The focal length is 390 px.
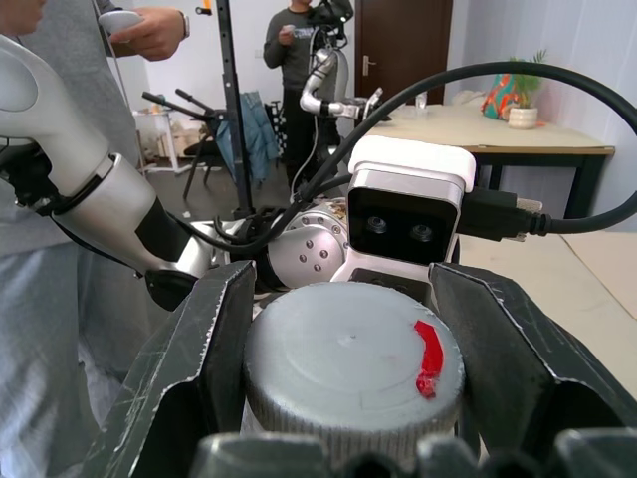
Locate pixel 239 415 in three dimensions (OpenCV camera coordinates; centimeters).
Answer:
(-1.4, 3.5, 7.6)

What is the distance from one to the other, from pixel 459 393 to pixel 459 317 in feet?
0.060

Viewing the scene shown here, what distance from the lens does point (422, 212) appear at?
0.474ft

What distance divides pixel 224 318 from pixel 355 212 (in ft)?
0.311

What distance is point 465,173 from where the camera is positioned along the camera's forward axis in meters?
0.147

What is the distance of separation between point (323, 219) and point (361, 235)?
0.381ft

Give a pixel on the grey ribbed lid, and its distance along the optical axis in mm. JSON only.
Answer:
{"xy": [348, 367], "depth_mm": 75}

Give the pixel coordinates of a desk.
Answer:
[498,128]

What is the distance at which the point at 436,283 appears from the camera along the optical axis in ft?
0.335

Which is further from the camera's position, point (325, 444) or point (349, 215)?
point (349, 215)

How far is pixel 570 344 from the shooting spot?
63mm

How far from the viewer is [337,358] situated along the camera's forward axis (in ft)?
0.253

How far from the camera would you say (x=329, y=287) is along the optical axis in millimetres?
98

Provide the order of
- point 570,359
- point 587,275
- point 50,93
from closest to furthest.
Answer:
point 570,359 → point 50,93 → point 587,275

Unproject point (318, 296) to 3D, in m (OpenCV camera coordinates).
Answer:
(0.001, 0.014, 0.095)

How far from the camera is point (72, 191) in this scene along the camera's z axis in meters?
0.257

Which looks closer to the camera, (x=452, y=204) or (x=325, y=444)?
(x=325, y=444)

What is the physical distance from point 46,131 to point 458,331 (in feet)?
0.861

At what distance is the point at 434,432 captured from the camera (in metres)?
0.067
